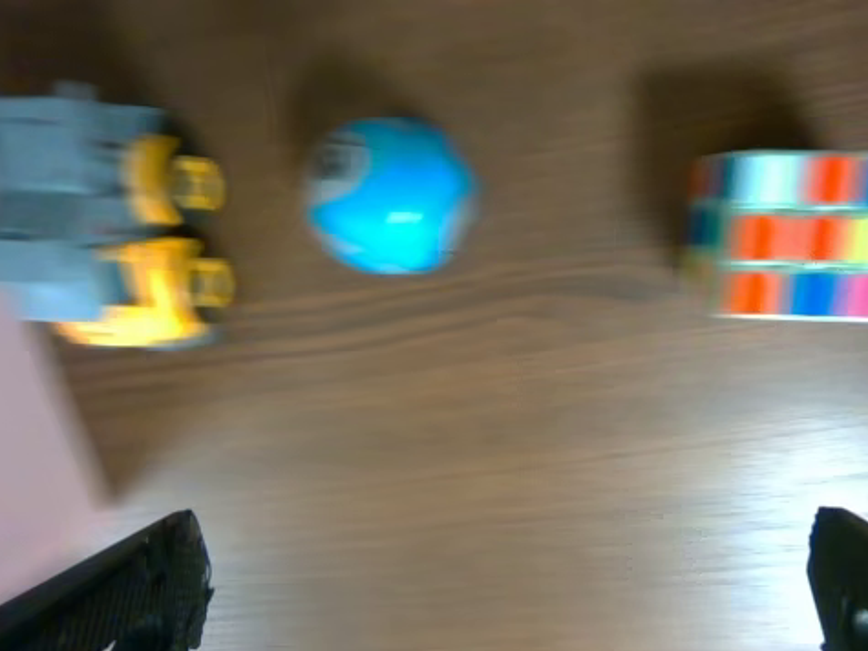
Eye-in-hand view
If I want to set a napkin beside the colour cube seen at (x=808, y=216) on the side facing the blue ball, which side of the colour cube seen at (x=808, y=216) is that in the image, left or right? left
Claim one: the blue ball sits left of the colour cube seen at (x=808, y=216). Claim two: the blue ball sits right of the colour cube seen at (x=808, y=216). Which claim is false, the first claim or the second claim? the second claim
